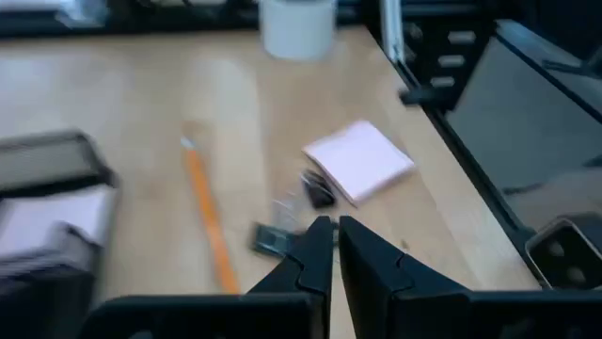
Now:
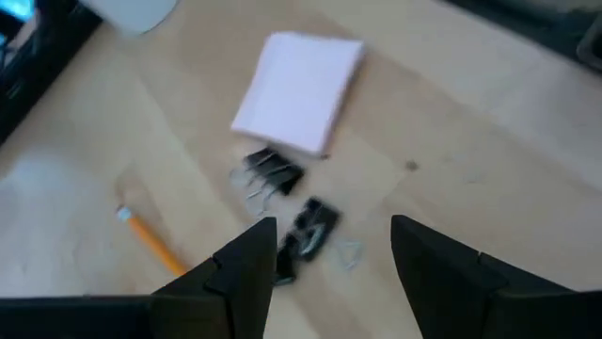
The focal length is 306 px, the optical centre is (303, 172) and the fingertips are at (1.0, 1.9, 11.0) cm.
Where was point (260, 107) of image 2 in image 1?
[332, 151]
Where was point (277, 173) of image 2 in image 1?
[318, 192]
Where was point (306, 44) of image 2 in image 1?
[381, 142]
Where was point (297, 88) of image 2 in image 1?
[362, 159]
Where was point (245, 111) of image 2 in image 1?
[321, 146]
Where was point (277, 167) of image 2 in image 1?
[321, 188]
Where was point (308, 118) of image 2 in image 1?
[358, 178]
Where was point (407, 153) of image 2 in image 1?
[406, 235]
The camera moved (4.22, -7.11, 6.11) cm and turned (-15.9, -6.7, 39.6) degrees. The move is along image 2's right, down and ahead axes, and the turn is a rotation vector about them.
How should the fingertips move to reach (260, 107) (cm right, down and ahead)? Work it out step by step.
Match in image 1: (332, 151)
Lens distortion: small
Without the rotation = (332, 151) rotated by (15.9, 6.7, -39.6) degrees = (317, 40)
Shift in y = 40 - 107 = -67 px
Pixels from centre = 40 - 172 = -132 px
Depth = (focal length * move down - pixels from centre * move ahead) / shift = (306 * (-7.11) - (-132) * 6.11) / (-67) = (-2175.66 - (-806.52)) / (-67) = -1369.14 / (-67) = 20.4 cm
Right of the camera = (x - centre x) * depth / focal length = (260 - 303) * 20.4 / 306 = -2.9 cm
Down from the camera = (y - centre y) * depth / focal length = (107 - 172) * 20.4 / 306 = -4.3 cm
From the fingertips = (right, down, depth) - fingertips = (-2.9, -4.3, 20.4) - (1.0, 1.9, 11.0) = (-3.9, -6.2, 9.4) cm
If I closed now, would that point be between the fingertips? no
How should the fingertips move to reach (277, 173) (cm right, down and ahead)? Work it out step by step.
Match in image 1: (318, 192)
Lens distortion: small
Without the rotation = (318, 192) rotated by (15.9, 6.7, -39.6) degrees = (333, 85)
Shift in y = 85 - 173 = -88 px
Pixels from centre = 85 - 172 = -87 px
Depth = (focal length * move down - pixels from centre * move ahead) / shift = (306 * (-7.11) - (-87) * 6.11) / (-88) = (-2175.66 - (-531.57)) / (-88) = -1644.09 / (-88) = 18.7 cm
Right of the camera = (x - centre x) * depth / focal length = (277 - 303) * 18.7 / 306 = -1.6 cm
Down from the camera = (y - centre y) * depth / focal length = (173 - 172) * 18.7 / 306 = 0.1 cm
From the fingertips = (right, down, depth) - fingertips = (-1.6, 0.1, 18.7) - (1.0, 1.9, 11.0) = (-2.6, -1.8, 7.7) cm
If I closed now, would that point be between the fingertips? no
